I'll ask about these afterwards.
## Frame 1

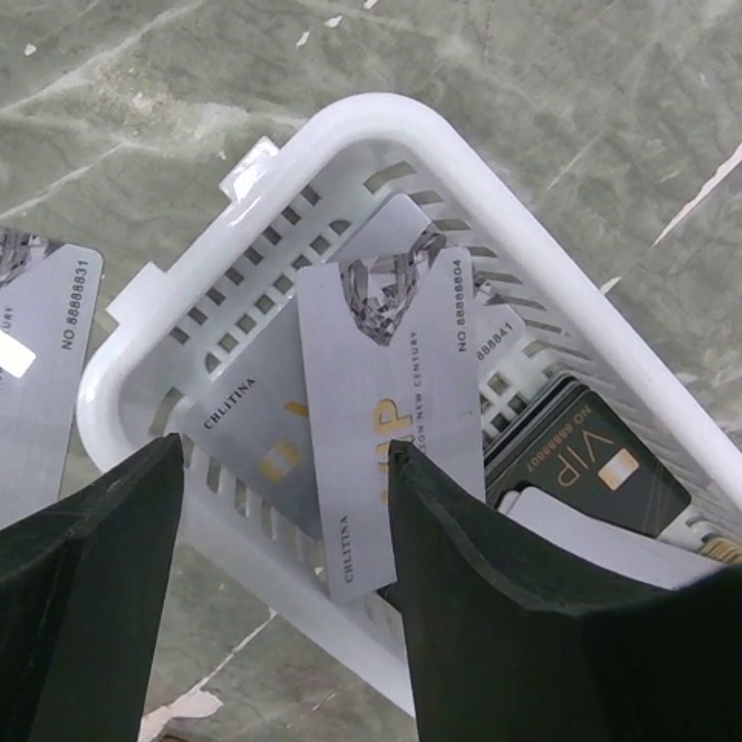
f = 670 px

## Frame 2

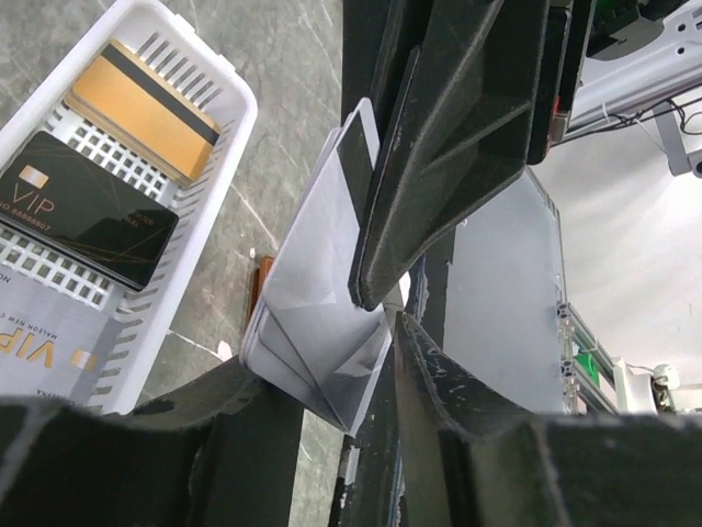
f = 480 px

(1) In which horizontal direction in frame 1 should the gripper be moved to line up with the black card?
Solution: right
